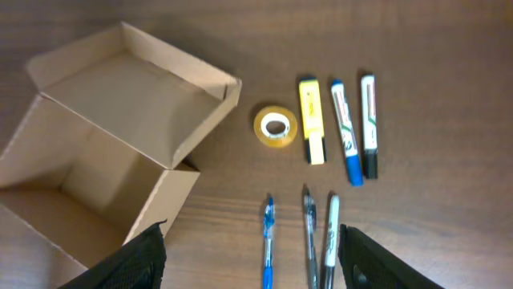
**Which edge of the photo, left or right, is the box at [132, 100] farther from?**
right

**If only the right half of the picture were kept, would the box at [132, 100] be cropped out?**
yes

